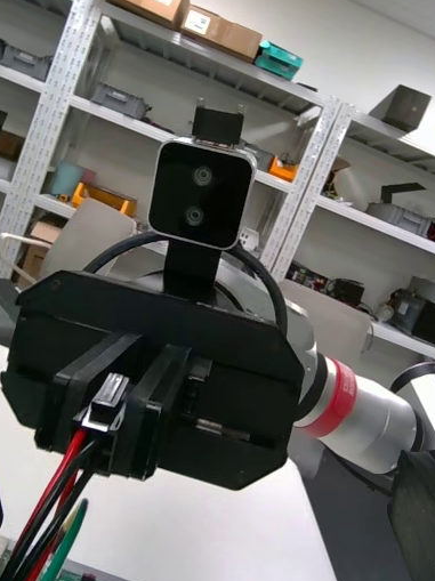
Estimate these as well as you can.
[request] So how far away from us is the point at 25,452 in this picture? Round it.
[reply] Around 65 centimetres.
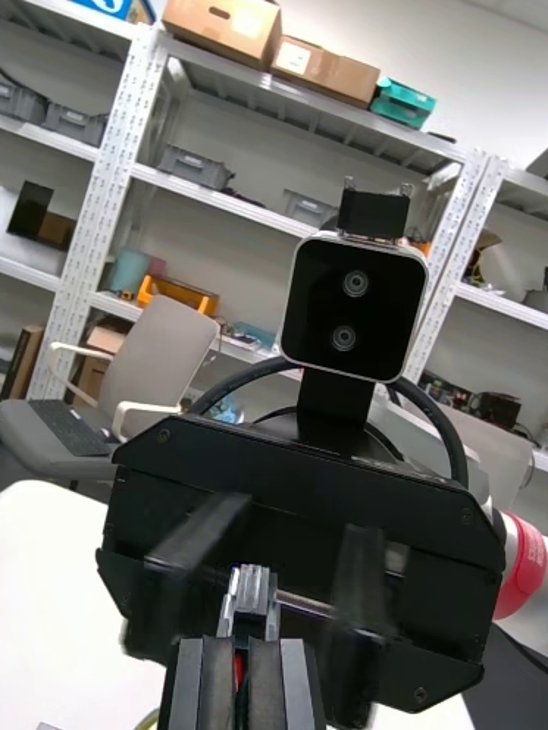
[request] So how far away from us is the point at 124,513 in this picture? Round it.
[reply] Around 18 centimetres.
